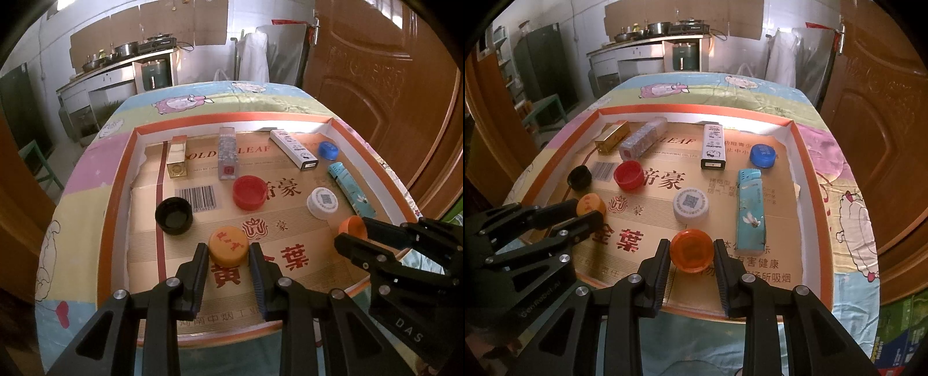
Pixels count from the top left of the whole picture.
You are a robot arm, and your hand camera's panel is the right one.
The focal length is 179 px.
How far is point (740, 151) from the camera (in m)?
0.200
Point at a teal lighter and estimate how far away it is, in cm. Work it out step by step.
Position in the image: (750, 210)
Endpoints: (737, 210), (763, 211)
Apparent size = sqrt((763 - 737)**2 + (211 - 210)**2) = 26 px
Physical size ~ 2.2 cm
Depth = focal length * physical size / apparent size = 179 * 2.2 / 26 = 15.1 cm
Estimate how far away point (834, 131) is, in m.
0.592
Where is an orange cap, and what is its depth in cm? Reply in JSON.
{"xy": [691, 250], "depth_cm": 11.8}
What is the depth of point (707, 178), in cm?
17.5
